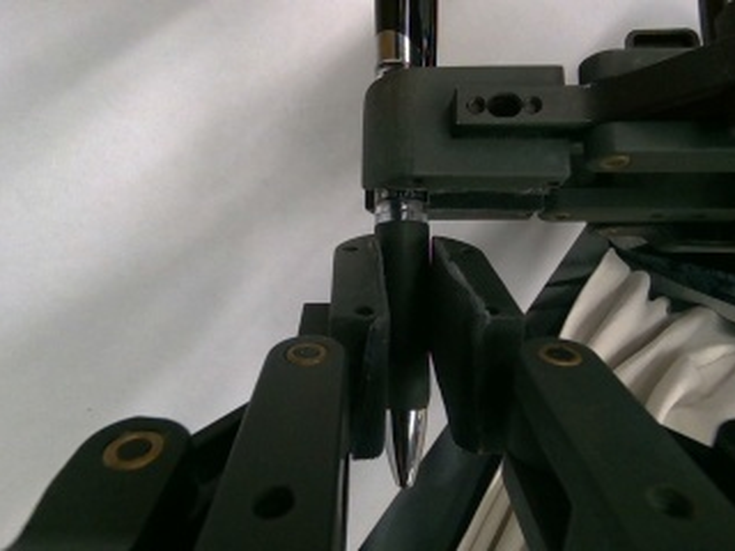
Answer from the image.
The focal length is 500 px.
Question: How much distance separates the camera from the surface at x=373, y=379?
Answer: The camera is 3.1 in from the surface at x=373, y=379.

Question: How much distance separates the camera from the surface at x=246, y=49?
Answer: The camera is 6.0 in from the surface at x=246, y=49.

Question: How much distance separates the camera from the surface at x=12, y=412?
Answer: The camera is 4.6 in from the surface at x=12, y=412.

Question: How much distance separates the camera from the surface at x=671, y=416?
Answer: The camera is 9.8 in from the surface at x=671, y=416.

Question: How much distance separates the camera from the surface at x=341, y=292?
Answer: The camera is 3.4 in from the surface at x=341, y=292.

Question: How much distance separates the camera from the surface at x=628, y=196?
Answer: The camera is 4.6 in from the surface at x=628, y=196.

